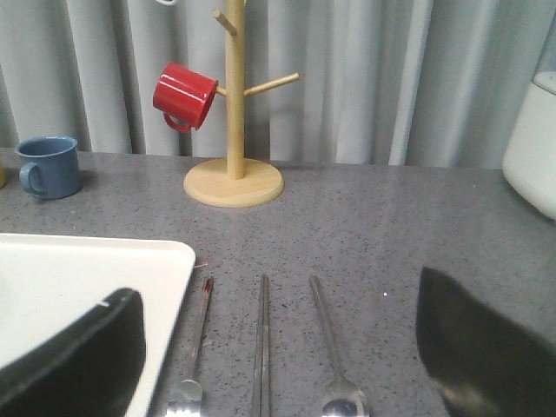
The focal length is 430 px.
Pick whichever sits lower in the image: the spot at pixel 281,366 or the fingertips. the spot at pixel 281,366
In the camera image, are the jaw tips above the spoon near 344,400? yes
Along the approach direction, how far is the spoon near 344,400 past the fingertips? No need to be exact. about 6 inches
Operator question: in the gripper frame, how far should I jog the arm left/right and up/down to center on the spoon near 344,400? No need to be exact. right 2 inches, down 7 inches
